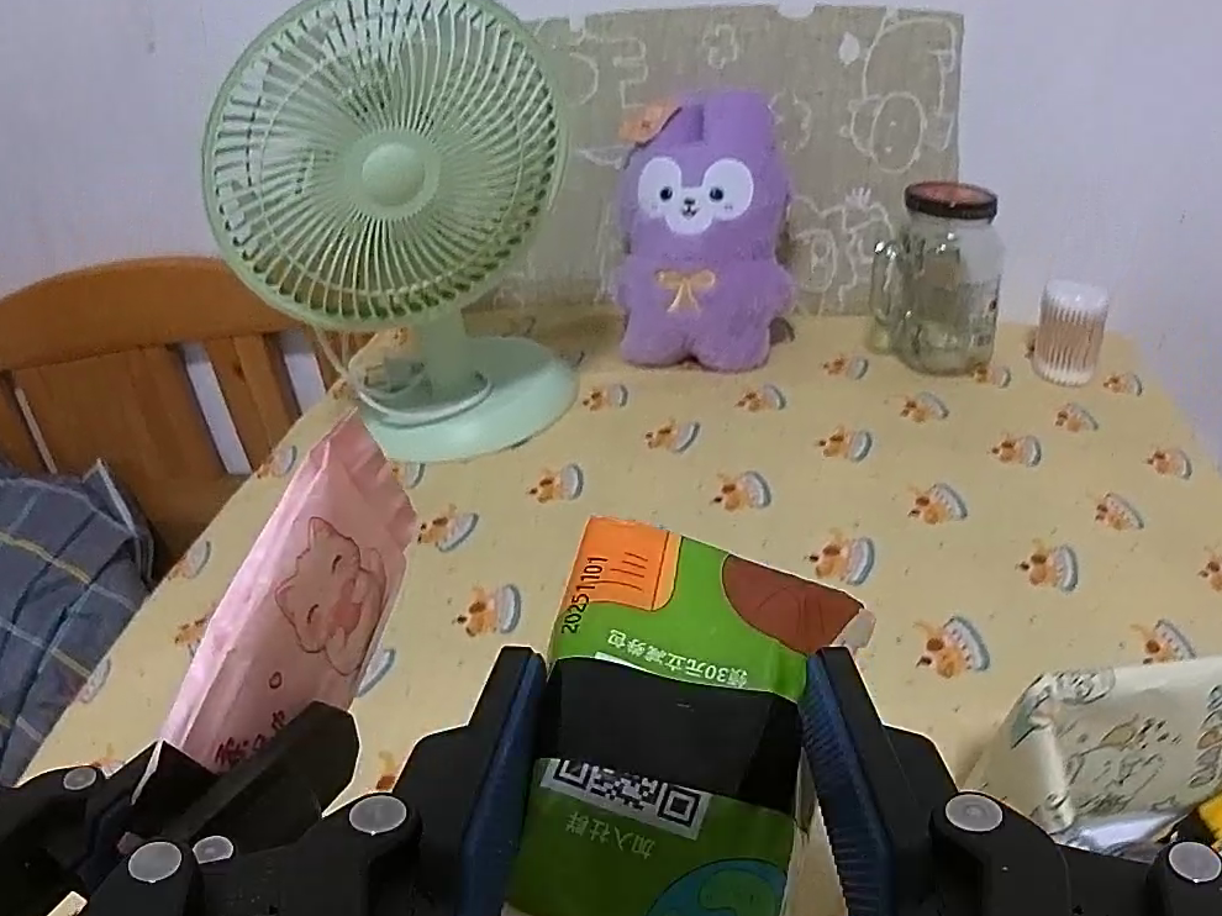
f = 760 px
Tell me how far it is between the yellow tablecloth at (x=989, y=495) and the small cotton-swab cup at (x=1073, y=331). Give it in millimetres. approximately 191 mm
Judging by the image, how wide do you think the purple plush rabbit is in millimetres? approximately 123 mm
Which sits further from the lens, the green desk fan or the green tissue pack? the green desk fan
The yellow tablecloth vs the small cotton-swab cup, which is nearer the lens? the yellow tablecloth
